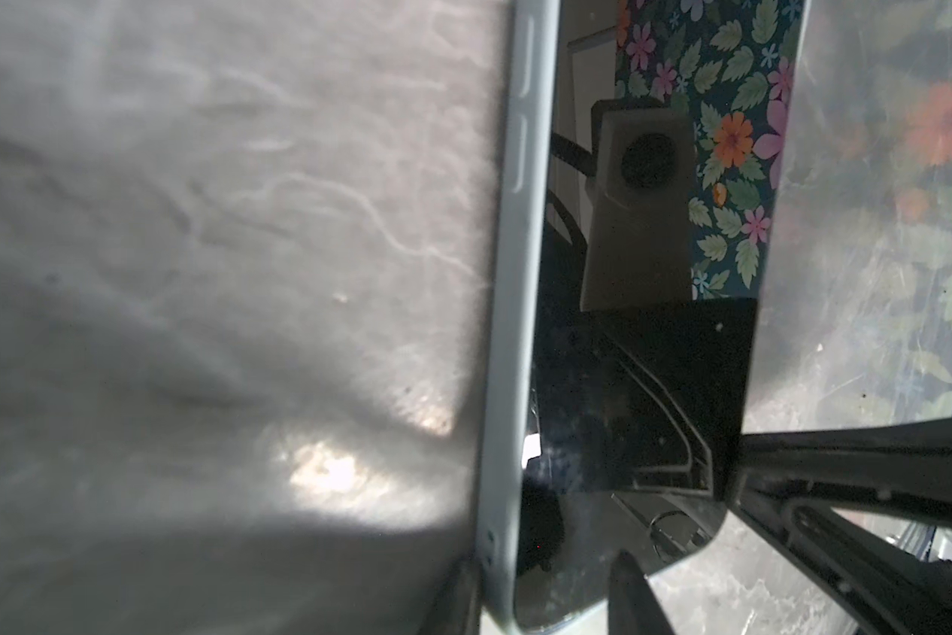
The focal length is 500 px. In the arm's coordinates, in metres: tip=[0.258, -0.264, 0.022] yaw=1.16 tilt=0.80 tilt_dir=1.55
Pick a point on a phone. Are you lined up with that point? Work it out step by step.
Phone: pixel (575, 502)
Going straight down, the gripper lands at: (528, 573)
Gap right in the picture ≈ 0.010 m
Gap up in the picture ≈ 0.011 m
Picture right, in the arm's axes = (cos(yaw), sin(yaw)) = (cos(1.16), sin(1.16)) = (0.399, 0.917)
Picture up, in the arm's axes = (-sin(yaw), cos(yaw)) = (-0.917, 0.399)
Move = gap right · picture right + gap up · picture up = 0.010 · (0.399, 0.917) + 0.011 · (-0.917, 0.399) = (-0.006, 0.014) m
New position = tip + move = (0.258, -0.264) + (-0.006, 0.014) = (0.252, -0.250) m
Distance to move = √((-0.006)² + 0.014²) = 0.015 m
Lined up (within 0.02 m)? 0.015 < 0.02, so yes
